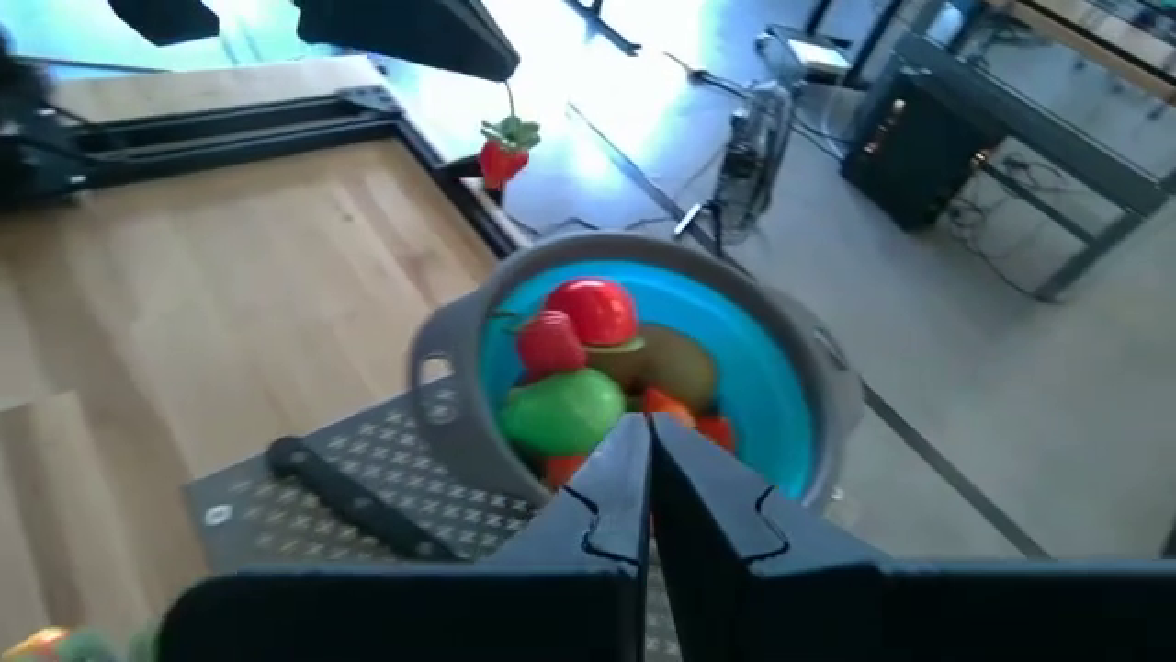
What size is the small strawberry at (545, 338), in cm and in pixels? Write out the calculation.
Real size ≈ 3.0 cm
Endpoints: (536, 315), (559, 371)
Size in pixels = sqrt((559 - 536)^2 + (371 - 315)^2) = 61 px
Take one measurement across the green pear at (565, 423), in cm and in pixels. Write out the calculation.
Real size ≈ 3.9 cm
Endpoints: (556, 376), (571, 455)
Size in pixels = sqrt((571 - 556)^2 + (455 - 376)^2) = 80 px
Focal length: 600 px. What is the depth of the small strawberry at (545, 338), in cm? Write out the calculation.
Distance from the camera = focal length * real size / size in pixels = 600 * 3.0 / 61 = 29.5 cm
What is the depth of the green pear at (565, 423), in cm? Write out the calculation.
Distance from the camera = focal length * real size / size in pixels = 600 * 3.9 / 80 = 29.2 cm
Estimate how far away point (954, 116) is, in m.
2.38
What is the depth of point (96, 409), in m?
0.42
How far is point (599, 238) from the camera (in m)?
0.36
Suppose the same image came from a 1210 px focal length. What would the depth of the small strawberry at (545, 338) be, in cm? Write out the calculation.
Distance from the camera = focal length * real size / size in pixels = 1210 * 3.0 / 61 = 59.5 cm
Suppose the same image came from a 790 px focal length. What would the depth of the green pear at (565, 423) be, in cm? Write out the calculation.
Distance from the camera = focal length * real size / size in pixels = 790 * 3.9 / 80 = 38.5 cm
